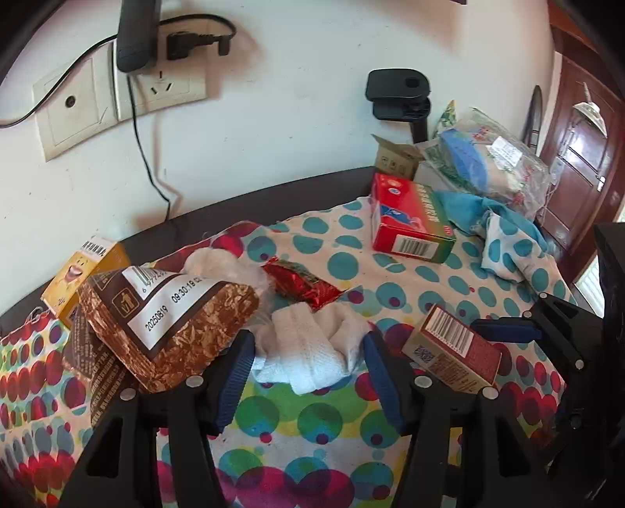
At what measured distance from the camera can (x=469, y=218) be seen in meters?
0.239

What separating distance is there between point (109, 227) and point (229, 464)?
224 millimetres

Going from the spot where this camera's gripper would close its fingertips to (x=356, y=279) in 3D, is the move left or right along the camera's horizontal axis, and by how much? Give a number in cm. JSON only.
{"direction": "right", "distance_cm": 3.6}

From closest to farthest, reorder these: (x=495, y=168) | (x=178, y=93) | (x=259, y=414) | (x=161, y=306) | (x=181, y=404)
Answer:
1. (x=181, y=404)
2. (x=161, y=306)
3. (x=259, y=414)
4. (x=178, y=93)
5. (x=495, y=168)

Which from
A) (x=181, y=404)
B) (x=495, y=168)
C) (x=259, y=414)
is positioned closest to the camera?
(x=181, y=404)

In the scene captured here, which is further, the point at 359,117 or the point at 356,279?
the point at 359,117

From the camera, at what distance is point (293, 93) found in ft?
0.676

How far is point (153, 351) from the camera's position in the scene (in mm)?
76

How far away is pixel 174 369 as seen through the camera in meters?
0.080

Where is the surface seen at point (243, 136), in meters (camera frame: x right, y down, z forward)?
(-0.066, -0.135, 0.210)

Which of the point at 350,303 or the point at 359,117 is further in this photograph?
the point at 359,117

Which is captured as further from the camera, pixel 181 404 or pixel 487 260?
pixel 487 260

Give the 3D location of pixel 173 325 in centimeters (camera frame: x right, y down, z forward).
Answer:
(-5.5, 2.3, 8.5)

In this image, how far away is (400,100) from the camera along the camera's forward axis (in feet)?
0.695

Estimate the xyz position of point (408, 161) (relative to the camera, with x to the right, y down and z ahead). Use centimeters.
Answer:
(14.6, -15.8, 30.5)

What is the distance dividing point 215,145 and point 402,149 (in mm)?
258

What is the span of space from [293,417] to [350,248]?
13.9 cm

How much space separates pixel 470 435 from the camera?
5.1cm

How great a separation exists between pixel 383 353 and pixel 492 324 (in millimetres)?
115

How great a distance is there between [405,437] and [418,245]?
5.89 inches

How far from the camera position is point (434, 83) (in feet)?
0.944

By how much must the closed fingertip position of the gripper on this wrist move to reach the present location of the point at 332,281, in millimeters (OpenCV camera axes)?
(17, -26, 45)

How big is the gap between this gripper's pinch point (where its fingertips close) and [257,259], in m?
0.080

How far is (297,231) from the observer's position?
0.214m

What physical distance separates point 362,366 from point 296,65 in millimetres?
277

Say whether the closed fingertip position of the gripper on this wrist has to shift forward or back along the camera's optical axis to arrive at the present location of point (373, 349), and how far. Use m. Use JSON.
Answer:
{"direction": "back", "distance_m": 0.032}

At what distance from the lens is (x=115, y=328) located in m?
0.069
